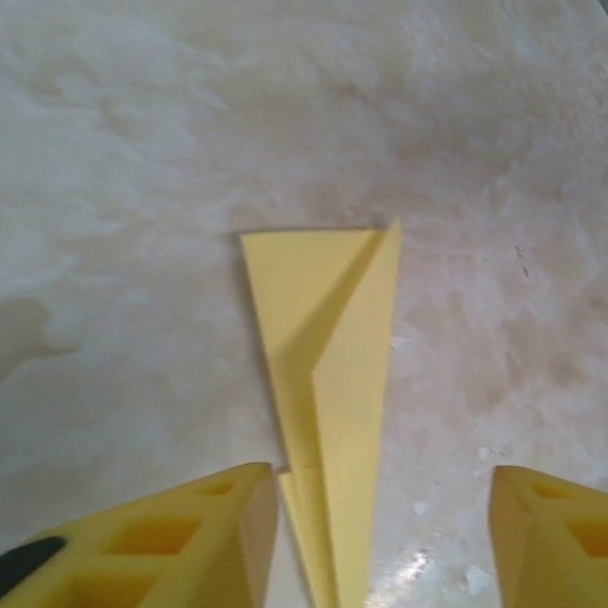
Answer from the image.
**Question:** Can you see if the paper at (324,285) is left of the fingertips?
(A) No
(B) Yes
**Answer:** (B)

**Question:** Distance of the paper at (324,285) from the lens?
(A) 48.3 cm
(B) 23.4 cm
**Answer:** (B)

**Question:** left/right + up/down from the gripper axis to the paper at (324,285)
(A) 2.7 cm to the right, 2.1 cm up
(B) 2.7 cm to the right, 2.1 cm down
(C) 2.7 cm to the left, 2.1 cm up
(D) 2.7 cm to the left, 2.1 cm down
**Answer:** (D)

